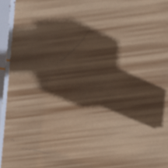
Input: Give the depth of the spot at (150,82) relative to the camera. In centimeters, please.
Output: The range from the camera to the spot at (150,82) is 12.5 centimeters.
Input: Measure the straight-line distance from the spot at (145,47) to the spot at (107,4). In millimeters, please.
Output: In the real scene, the spot at (145,47) and the spot at (107,4) are separated by 22 millimeters, point to point.
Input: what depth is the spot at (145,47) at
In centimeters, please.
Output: The spot at (145,47) has a depth from the camera of 11.9 centimeters.
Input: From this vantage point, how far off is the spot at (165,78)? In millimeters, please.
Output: The camera sees the spot at (165,78) at a depth of 124 millimeters.
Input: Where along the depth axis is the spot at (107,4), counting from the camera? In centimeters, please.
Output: Seen from the camera, the spot at (107,4) lies at a depth of 11.3 centimeters.
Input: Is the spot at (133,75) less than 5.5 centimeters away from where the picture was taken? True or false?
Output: false
